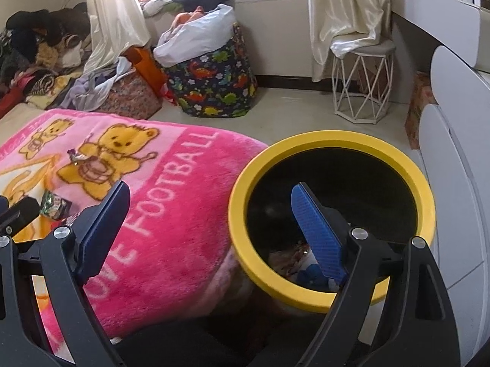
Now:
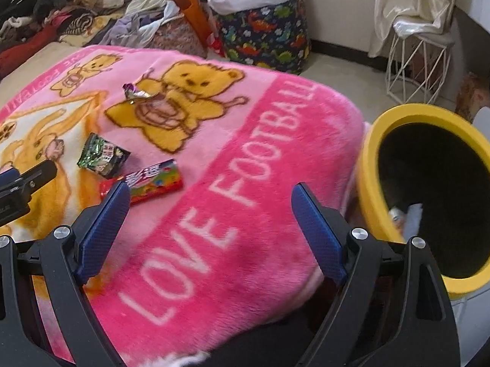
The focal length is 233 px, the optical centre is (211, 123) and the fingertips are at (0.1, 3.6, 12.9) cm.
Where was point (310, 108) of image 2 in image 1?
[205, 154]
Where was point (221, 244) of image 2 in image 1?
[125, 261]
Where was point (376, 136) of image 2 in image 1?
[250, 173]
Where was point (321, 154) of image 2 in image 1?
[207, 192]
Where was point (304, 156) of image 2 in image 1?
[192, 195]
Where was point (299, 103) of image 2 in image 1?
[197, 152]
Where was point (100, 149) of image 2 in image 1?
[52, 201]
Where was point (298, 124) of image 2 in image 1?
[191, 170]
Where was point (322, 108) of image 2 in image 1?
[217, 153]
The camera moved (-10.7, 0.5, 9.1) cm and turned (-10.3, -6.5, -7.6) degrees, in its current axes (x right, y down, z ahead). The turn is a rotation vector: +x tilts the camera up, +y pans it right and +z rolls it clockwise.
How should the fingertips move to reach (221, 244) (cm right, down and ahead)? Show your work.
Same point in image 1: (125, 261)
Lens distortion: too large to triangulate
Depth ≈ 19.0 cm
Right of the camera ≈ 1.0 cm
Down from the camera ≈ 10.9 cm
From the fingertips = (right, down, depth) − fingertips = (1.0, 10.9, 19.0) − (0.1, 3.6, 12.9) = (0.9, 7.3, 6.1) cm
Between the fingers? no
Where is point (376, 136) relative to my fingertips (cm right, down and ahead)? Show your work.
Same point in image 1: (250, 173)
Lens distortion: too large to triangulate
Depth ≈ 22.0 cm
Right of the camera ≈ 19.2 cm
Down from the camera ≈ 1.5 cm
From the fingertips = (right, down, depth) − fingertips = (19.2, 1.5, 22.0) − (0.1, 3.6, 12.9) = (19.1, -2.1, 9.1) cm
Between the fingers? no
